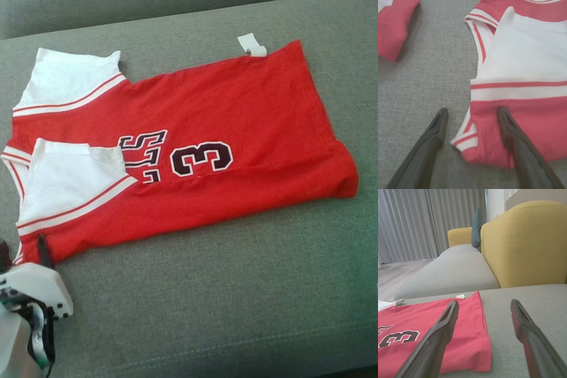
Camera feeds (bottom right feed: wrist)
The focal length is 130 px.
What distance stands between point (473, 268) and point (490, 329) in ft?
2.03

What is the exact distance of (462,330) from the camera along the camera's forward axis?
0.27 metres

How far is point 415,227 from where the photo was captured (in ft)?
11.67

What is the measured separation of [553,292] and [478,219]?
5.498 ft

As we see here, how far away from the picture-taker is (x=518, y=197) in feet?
3.95

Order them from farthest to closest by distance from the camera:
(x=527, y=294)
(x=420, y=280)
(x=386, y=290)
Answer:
(x=386, y=290), (x=420, y=280), (x=527, y=294)

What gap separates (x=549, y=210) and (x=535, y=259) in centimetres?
19.0

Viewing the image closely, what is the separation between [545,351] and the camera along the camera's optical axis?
5.9 centimetres

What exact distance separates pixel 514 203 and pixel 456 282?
3.755 ft

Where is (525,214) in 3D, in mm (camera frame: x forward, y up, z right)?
(509, 270, 207)

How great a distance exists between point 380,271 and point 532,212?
3340mm

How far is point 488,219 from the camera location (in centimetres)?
309.6

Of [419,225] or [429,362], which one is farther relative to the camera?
[419,225]

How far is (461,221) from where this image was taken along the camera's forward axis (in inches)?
138.78

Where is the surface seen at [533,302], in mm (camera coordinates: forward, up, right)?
(349, -53, 172)

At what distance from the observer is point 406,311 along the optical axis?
1.235ft

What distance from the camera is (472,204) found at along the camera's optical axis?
11.134 ft

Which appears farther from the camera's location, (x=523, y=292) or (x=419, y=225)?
(x=419, y=225)

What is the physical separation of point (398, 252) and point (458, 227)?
1.80m

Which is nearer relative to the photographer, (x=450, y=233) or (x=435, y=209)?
(x=450, y=233)

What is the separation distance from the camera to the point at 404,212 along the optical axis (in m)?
3.44

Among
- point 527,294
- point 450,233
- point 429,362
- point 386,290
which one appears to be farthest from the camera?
point 450,233

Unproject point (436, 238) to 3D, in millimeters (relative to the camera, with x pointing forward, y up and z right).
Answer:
(3661, 1197, -948)
